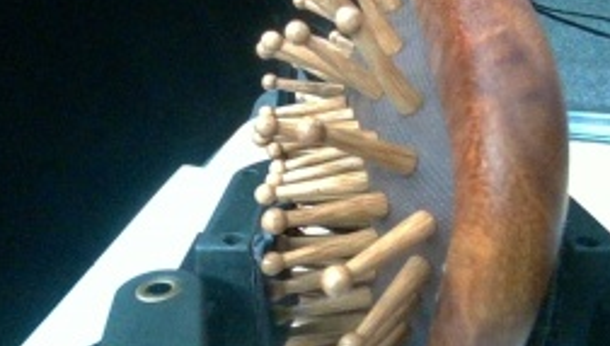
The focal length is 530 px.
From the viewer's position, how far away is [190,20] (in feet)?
3.71

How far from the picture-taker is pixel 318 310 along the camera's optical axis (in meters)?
0.09

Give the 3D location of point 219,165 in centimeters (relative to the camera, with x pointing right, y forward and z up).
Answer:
(-7.7, 48.6, 0.7)

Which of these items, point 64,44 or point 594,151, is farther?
point 64,44

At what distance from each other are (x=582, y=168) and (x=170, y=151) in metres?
0.94

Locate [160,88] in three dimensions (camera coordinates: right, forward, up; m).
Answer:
(-0.298, 1.114, 0.177)

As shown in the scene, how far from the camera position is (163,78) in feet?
3.65

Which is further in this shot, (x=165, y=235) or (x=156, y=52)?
(x=156, y=52)

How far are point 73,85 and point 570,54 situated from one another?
1.18m

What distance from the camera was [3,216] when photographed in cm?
96.1

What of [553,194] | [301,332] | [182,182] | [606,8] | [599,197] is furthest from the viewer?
[606,8]

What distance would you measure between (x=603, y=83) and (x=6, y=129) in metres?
1.28

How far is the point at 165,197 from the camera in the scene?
0.49 metres

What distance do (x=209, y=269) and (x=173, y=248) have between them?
360 mm

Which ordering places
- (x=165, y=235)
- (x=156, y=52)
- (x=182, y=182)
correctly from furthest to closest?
(x=156, y=52)
(x=182, y=182)
(x=165, y=235)

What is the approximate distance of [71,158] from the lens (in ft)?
3.34

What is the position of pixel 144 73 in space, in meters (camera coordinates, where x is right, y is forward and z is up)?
(-0.324, 1.086, 0.202)

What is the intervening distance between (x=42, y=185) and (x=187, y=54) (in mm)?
389

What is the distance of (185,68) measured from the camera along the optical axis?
114.1cm

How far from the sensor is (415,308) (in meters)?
0.08

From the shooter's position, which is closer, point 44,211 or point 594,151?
point 594,151

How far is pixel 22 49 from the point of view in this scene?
0.94 meters

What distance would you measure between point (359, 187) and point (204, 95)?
112.8 centimetres
